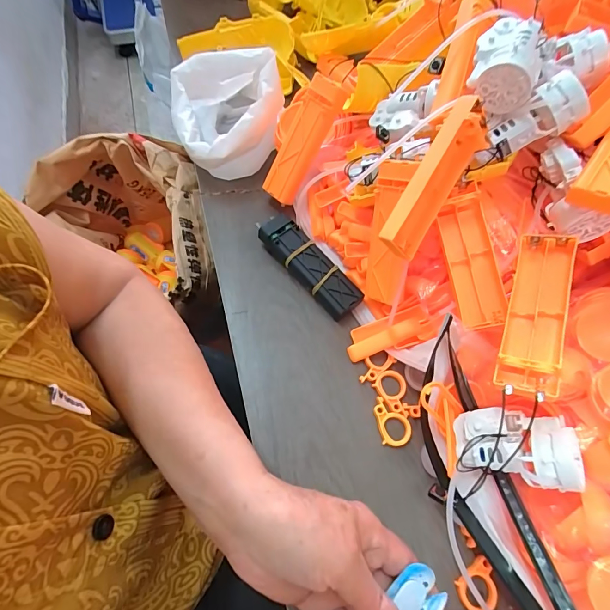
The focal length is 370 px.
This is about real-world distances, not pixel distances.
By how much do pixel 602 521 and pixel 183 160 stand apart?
701 mm

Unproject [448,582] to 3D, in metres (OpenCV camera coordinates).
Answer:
(0.096, 0.184, 0.244)

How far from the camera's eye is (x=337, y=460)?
28.0 cm

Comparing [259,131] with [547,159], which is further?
[259,131]

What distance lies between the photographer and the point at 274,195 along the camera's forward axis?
355mm

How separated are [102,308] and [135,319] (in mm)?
26

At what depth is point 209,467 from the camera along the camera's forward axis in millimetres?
210

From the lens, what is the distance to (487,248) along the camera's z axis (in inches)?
10.49

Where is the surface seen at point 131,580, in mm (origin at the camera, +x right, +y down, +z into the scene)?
(-102, 162, 216)

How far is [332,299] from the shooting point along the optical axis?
31.2 cm

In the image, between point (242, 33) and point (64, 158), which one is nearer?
point (242, 33)

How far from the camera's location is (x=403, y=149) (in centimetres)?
27.6

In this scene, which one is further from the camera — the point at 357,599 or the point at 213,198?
the point at 213,198

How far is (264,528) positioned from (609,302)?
25.1 cm

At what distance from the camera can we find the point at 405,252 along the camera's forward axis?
0.26 m

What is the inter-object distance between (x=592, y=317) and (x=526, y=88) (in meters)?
0.15

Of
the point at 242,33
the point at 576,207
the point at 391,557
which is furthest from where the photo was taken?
the point at 242,33

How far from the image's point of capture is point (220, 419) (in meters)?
0.23

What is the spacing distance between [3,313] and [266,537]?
0.563 ft

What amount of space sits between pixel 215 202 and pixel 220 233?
3.6 centimetres

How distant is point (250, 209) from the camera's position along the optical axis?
1.221 feet

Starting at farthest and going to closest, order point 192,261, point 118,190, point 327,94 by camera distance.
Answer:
point 118,190 > point 192,261 > point 327,94

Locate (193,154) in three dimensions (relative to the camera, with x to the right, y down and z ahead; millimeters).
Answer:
(-102, -138, 336)
